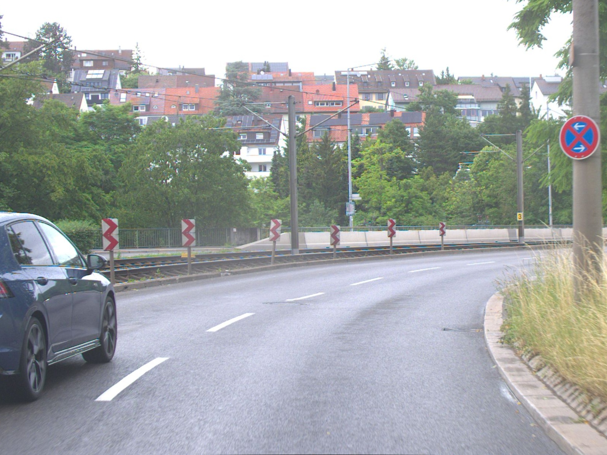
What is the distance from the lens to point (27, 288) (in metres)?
9.56

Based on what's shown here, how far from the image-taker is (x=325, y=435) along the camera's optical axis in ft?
28.3

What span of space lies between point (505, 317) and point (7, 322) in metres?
10.8

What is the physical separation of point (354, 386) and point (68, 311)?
248cm

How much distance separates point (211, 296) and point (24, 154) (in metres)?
40.2

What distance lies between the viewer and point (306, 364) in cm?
1266

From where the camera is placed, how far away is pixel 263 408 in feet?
32.2

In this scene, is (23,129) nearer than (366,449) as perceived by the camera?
No

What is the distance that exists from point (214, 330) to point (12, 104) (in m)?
48.4

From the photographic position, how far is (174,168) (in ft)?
220

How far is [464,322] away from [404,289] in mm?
7952

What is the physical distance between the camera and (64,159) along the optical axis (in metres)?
58.9

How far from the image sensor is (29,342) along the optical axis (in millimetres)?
9083

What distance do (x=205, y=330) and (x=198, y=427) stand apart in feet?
24.4

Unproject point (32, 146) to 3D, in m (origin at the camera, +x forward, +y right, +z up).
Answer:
(60.72, -12.65, 3.77)

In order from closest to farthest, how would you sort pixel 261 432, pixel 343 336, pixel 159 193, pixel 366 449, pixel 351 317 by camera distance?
pixel 366 449 → pixel 261 432 → pixel 343 336 → pixel 351 317 → pixel 159 193

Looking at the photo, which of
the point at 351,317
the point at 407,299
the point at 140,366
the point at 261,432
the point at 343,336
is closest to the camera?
the point at 261,432

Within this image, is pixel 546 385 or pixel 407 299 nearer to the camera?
pixel 546 385

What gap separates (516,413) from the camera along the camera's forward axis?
973 centimetres

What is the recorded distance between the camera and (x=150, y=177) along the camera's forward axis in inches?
2627

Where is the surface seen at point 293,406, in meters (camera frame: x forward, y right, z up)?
(9.80, -0.07, -1.34)

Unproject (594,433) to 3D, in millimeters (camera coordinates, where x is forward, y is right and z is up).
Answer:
(8344, 1870, -1315)
